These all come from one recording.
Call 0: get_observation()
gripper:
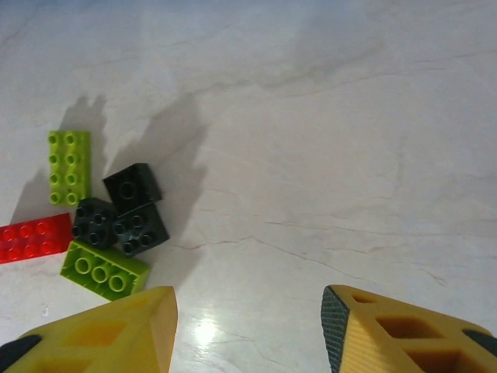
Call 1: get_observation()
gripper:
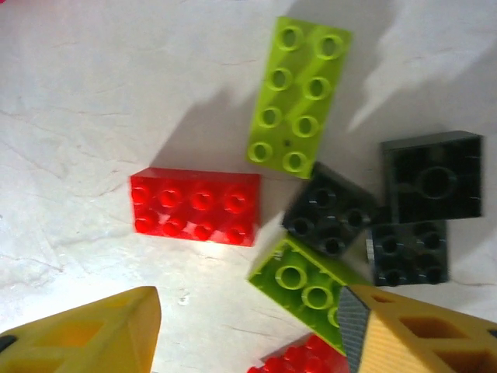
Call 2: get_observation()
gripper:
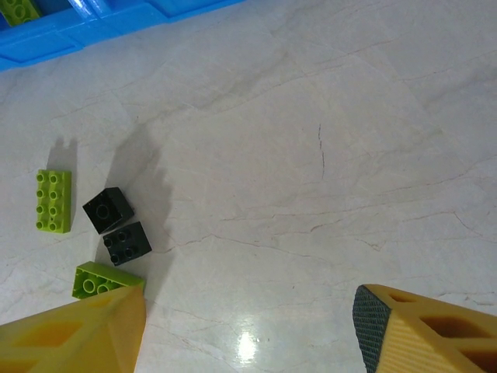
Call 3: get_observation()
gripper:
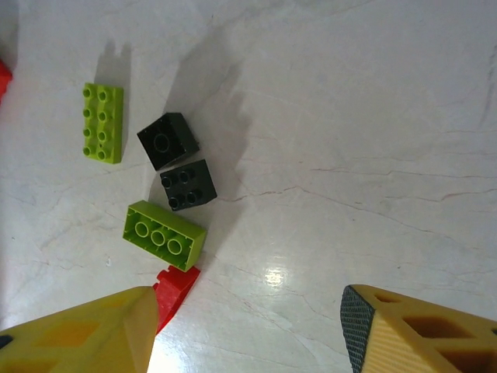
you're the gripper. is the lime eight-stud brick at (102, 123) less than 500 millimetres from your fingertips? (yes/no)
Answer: Yes.
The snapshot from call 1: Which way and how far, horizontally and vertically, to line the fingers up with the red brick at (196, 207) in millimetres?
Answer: Left 24 millimetres / up 1 millimetre.
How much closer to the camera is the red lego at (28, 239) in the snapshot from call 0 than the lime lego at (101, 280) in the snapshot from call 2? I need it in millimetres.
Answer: 45 millimetres.
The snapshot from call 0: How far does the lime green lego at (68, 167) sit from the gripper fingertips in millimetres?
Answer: 223 millimetres.
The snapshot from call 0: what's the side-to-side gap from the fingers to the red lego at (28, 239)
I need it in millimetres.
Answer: Left 181 millimetres.
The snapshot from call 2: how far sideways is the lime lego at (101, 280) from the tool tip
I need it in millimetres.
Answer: Left 142 millimetres.
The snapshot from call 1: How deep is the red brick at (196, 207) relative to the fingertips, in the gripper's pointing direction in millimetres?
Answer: 55 millimetres.
